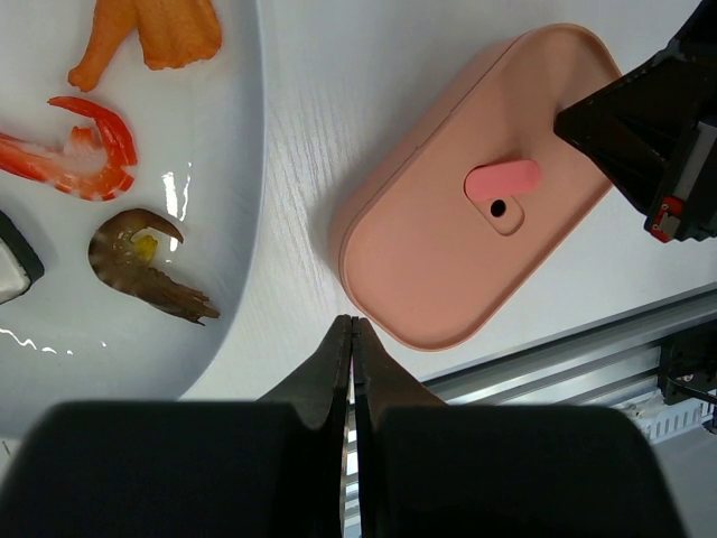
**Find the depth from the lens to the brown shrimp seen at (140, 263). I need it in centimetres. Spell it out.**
twenty-three centimetres

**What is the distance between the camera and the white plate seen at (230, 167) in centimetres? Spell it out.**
twenty-three centimetres

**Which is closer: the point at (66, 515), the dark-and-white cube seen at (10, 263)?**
the point at (66, 515)

